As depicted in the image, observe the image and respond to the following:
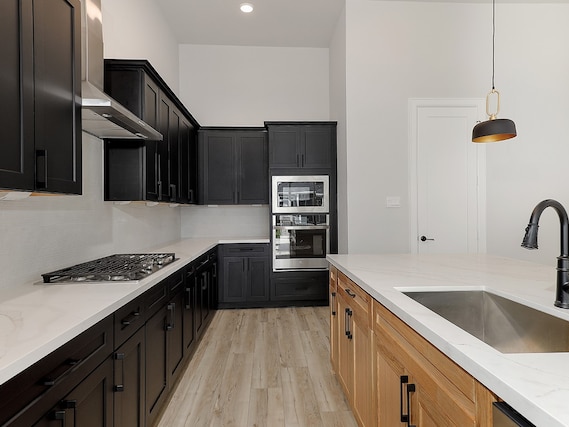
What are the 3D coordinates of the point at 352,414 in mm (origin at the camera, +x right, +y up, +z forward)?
(424, -1261, 2193)

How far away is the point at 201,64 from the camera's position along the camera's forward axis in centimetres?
506

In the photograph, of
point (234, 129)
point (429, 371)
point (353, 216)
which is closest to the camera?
point (429, 371)

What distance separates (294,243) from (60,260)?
2.88 m

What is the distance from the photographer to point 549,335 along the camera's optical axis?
1.22m

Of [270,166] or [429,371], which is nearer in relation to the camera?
[429,371]

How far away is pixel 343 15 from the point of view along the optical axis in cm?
407

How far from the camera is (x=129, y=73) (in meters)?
2.50

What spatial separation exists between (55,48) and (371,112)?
325cm

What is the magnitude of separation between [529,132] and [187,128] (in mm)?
3972

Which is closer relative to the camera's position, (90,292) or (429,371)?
(429,371)

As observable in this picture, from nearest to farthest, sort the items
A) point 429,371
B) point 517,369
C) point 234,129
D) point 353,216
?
point 517,369
point 429,371
point 353,216
point 234,129

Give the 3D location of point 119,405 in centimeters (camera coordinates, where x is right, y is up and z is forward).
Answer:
(-71, -83, 147)

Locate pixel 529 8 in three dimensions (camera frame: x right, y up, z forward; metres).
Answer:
(2.81, 2.36, 4.10)

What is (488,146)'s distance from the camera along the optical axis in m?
4.07

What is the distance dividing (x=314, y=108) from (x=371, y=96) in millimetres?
1351

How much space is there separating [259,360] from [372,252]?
1.77m

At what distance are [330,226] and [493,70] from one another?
255 centimetres

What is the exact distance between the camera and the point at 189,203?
4148mm

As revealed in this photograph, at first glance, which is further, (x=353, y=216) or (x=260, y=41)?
(x=260, y=41)

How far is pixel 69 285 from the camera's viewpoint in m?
1.67

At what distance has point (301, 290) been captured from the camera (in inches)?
179

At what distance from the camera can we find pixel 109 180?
8.39 ft
